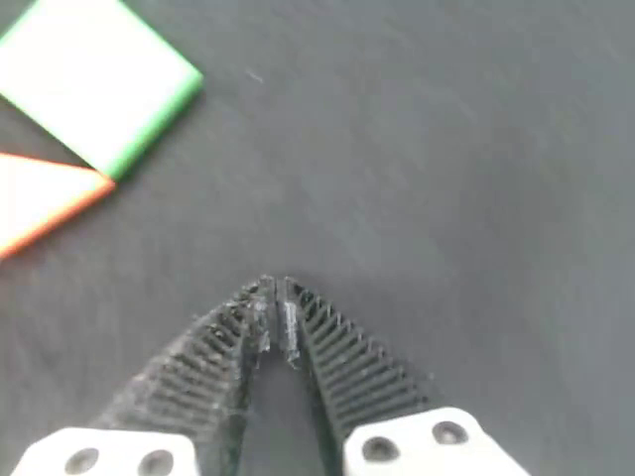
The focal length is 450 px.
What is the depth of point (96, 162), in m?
0.120
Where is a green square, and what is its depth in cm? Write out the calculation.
Location: (93, 74)
Edges: (43, 126), (139, 19)
Apparent size = sqrt((139 - 43)^2 + (126 - 19)^2) = 144 px
True size ≈ 3.8 cm
Distance from the camera = focal length * true size / apparent size = 450 * 3.8 / 144 = 11.9 cm
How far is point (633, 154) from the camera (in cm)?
17.0
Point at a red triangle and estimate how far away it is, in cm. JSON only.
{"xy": [43, 192], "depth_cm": 11.7}
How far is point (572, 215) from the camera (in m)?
0.164
